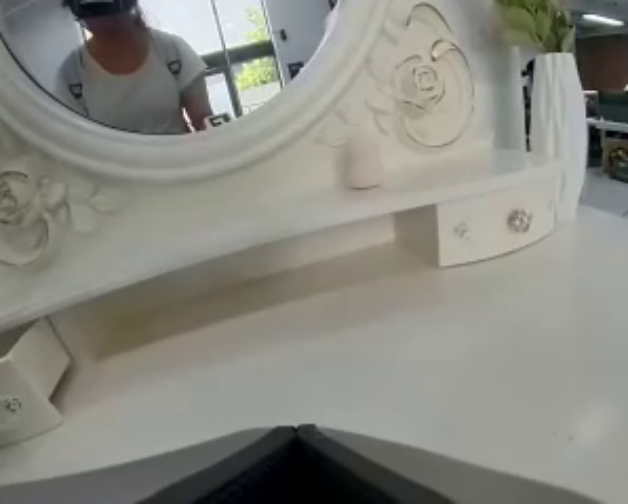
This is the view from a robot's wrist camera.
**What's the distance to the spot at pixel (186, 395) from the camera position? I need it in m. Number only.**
0.220

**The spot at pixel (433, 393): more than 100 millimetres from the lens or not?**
yes

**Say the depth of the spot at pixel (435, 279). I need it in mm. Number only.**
305

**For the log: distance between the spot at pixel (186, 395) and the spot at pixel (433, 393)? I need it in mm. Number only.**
180

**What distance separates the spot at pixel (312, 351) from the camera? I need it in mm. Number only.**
245

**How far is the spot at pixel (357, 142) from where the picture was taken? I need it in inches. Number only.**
12.1

